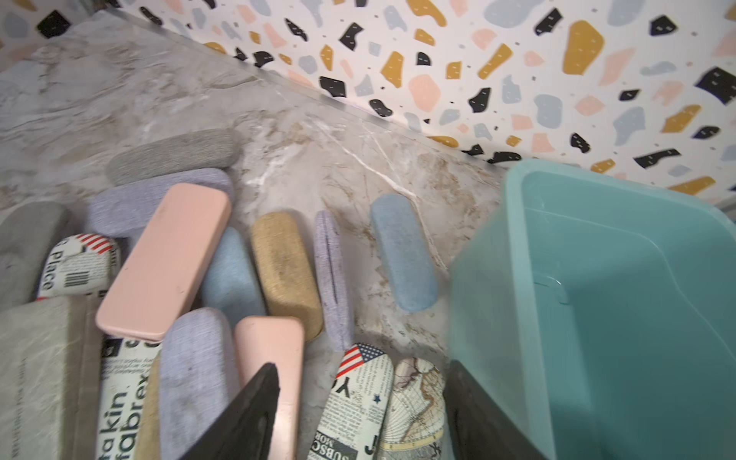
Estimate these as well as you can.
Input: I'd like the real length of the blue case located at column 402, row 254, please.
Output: 15.6 centimetres
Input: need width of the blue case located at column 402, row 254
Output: 6.6 centimetres
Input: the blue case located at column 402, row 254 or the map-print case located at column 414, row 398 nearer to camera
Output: The map-print case
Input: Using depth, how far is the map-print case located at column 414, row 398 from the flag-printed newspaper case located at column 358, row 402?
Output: 5.9 centimetres
